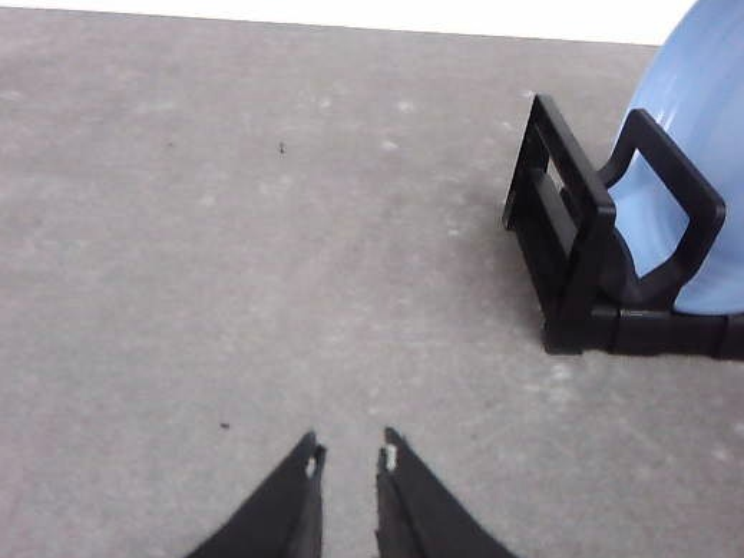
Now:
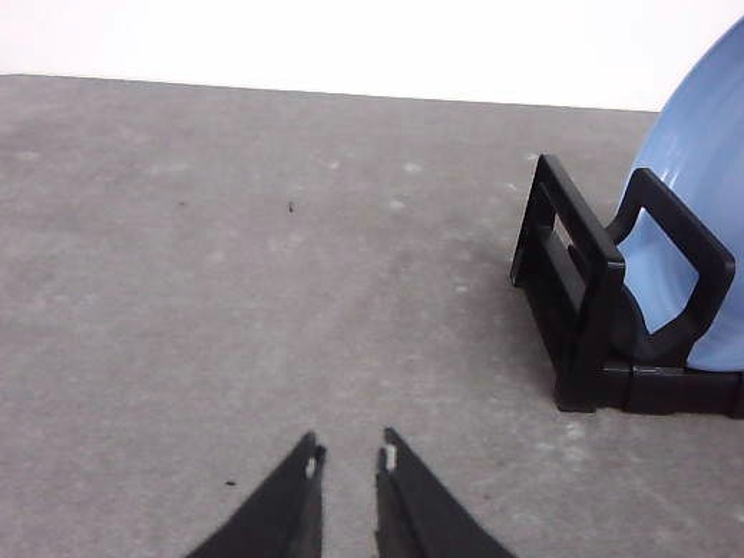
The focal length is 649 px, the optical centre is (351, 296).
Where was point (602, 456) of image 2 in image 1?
[587, 397]
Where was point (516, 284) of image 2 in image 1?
[509, 227]
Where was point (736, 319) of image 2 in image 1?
[724, 262]
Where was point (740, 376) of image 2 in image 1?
[726, 319]
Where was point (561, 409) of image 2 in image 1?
[548, 352]
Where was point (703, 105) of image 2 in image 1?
[702, 42]
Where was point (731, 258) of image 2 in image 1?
[722, 203]
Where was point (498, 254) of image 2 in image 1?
[490, 196]
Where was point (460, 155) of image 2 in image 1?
[455, 93]
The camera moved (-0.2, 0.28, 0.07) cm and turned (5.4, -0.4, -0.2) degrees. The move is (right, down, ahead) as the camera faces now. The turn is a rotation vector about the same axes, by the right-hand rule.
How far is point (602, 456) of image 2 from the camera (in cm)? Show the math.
Match in image 1: (587, 397)
Lens distortion: small
Without the rotation = (587, 397) rotated by (-5.4, 0.4, 0.2) degrees = (596, 462)
Disparity in x = 596 - 602 = -6 px, too small to triangulate
Estimated depth ≈ 28.1 cm
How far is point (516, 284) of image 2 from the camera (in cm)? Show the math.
Match in image 1: (509, 227)
Lens distortion: small
Without the rotation = (509, 227) rotated by (-5.4, 0.4, 0.2) degrees = (513, 289)
Disparity in y = 289 - 284 = 5 px, too small to triangulate
Estimated depth ≈ 39.5 cm
